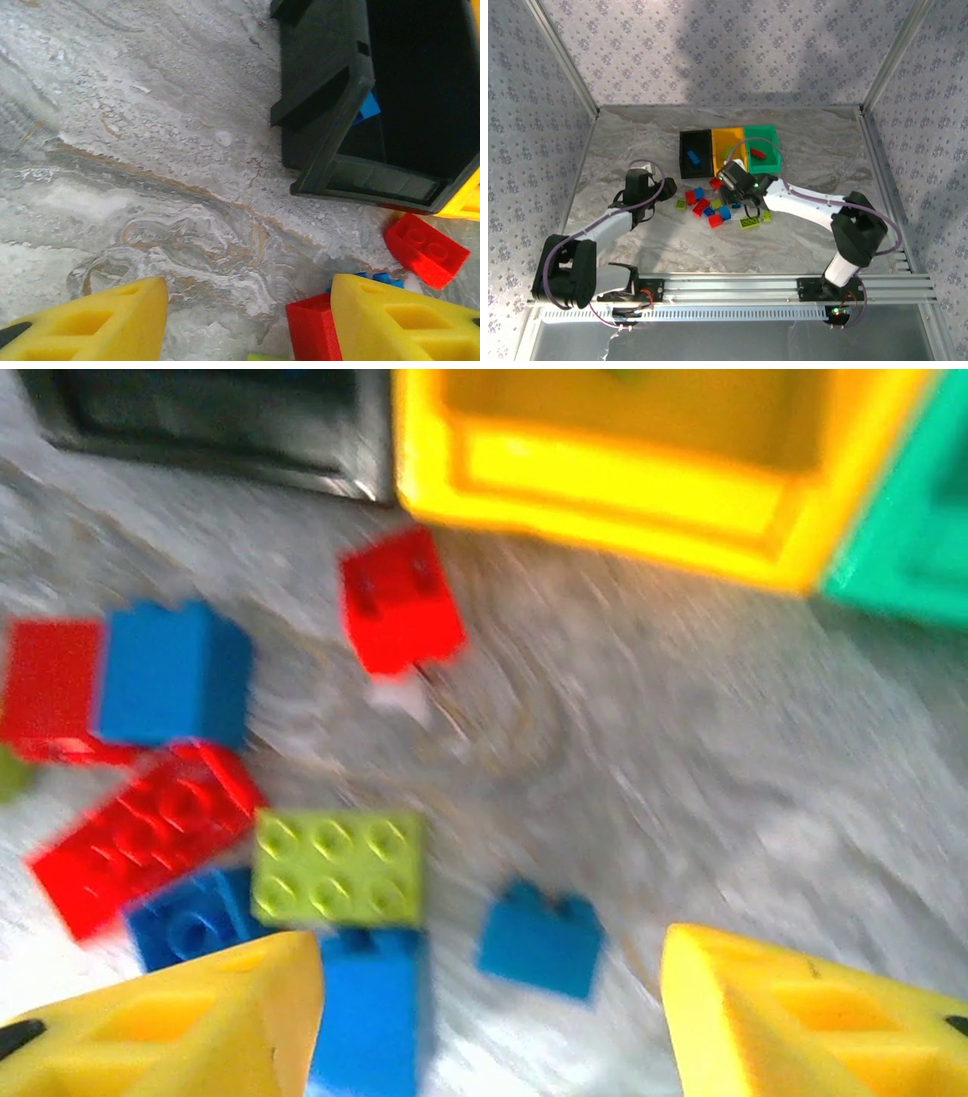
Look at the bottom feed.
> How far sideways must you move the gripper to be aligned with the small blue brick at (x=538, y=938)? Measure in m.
0.013 m right, more or less.
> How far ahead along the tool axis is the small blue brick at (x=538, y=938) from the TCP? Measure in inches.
Estimated 1.8 in.
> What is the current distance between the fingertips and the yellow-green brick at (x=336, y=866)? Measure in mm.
About 89 mm from the yellow-green brick at (x=336, y=866).
